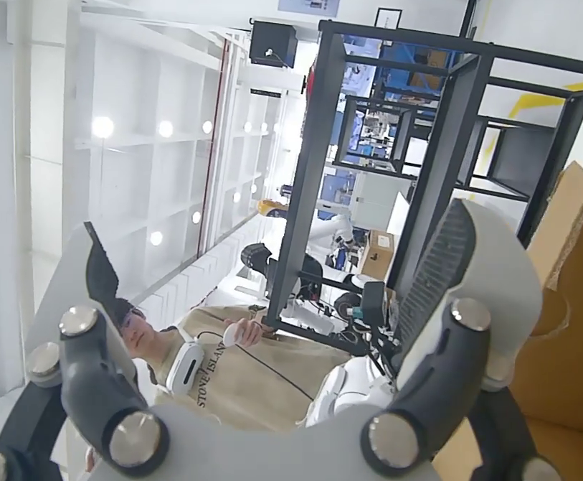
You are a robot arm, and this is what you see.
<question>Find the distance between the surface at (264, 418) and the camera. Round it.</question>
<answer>96 centimetres</answer>
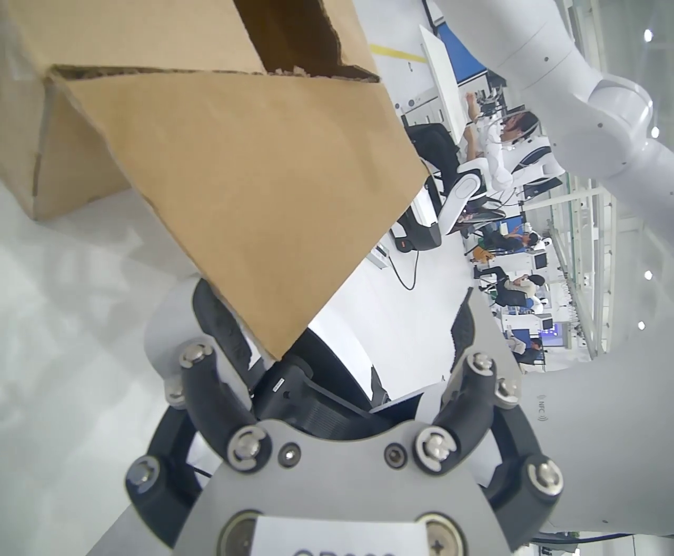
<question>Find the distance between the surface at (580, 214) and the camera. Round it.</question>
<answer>479 centimetres</answer>
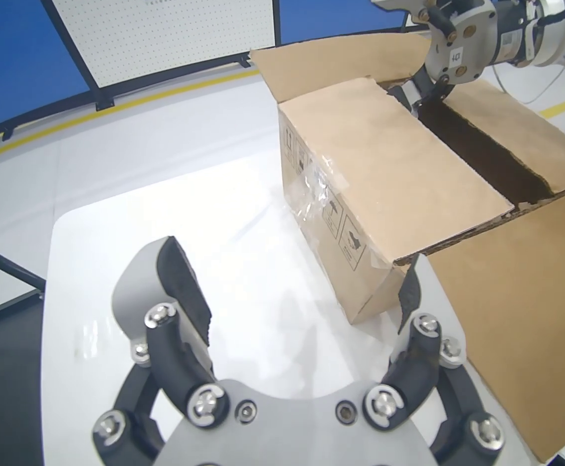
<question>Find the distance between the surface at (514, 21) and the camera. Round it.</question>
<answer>18 centimetres</answer>
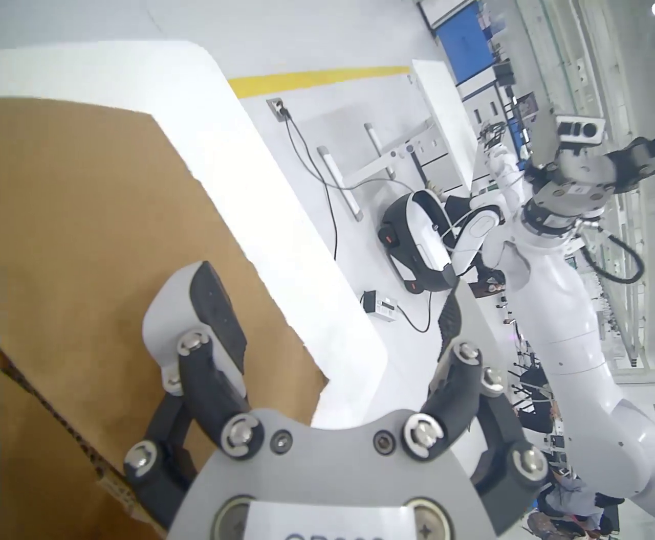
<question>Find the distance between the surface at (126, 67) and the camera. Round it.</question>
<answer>23 centimetres</answer>
